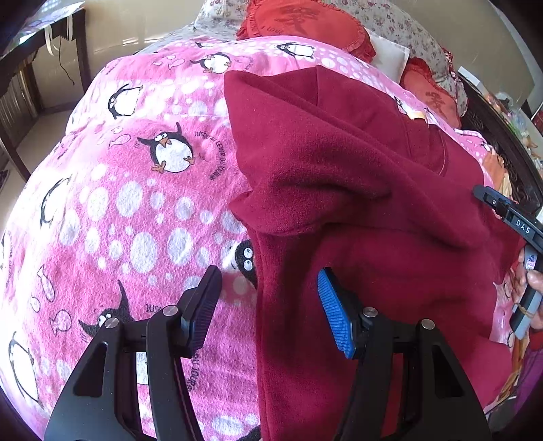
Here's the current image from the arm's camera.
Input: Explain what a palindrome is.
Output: A palindrome is a word or phrase that reads the same forwards and backwards, such as "level".
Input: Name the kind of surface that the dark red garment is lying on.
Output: A patterned pink blanket
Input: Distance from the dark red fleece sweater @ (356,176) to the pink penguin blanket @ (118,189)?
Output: My estimate is 151 millimeters.
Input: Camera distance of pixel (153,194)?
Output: Depth: 122 millimeters.
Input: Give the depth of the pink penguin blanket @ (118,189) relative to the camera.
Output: The pink penguin blanket @ (118,189) sits about 113 millimeters away.
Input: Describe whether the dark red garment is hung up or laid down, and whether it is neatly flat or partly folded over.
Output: Laid down, partly folded over
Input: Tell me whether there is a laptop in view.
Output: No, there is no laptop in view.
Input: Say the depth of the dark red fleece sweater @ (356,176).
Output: Roughly 111 millimeters.
